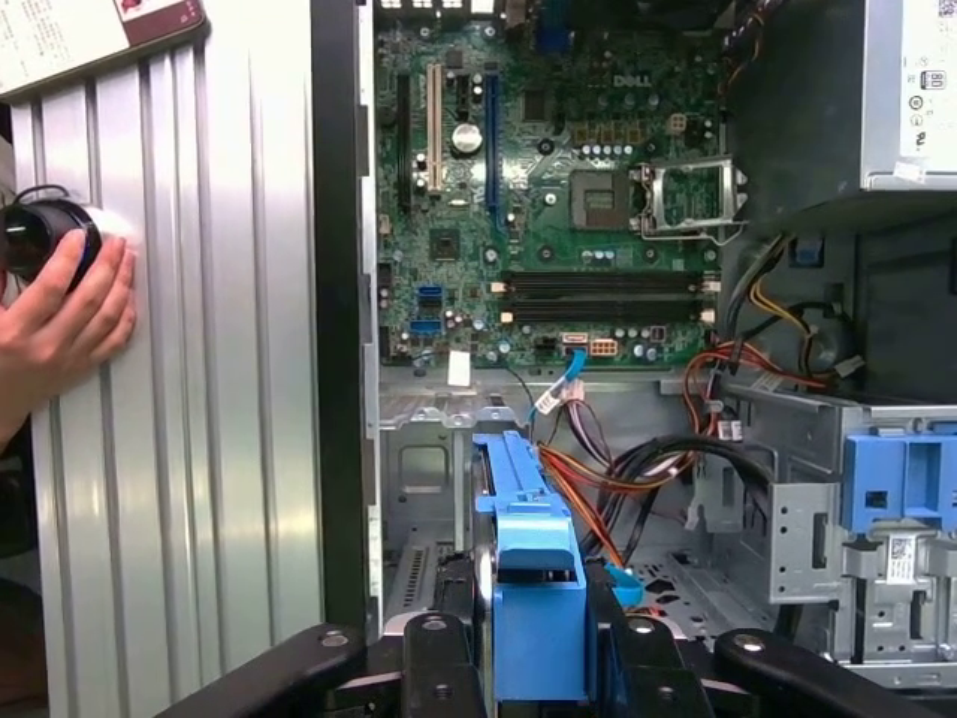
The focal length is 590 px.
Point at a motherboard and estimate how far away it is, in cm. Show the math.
Location: (524, 138)
Endpoints: (544, 365), (551, 35)
Size in pixels = √((551 − 544)² + (365 − 35)²) = 330 px
Real size ≈ 23.0 cm
Depth = focal length × real size ÷ size in pixels = 590 × 23.0 ÷ 330 = 41.1 cm
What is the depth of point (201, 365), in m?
0.437
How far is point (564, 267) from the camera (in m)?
0.422
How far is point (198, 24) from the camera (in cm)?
41.2
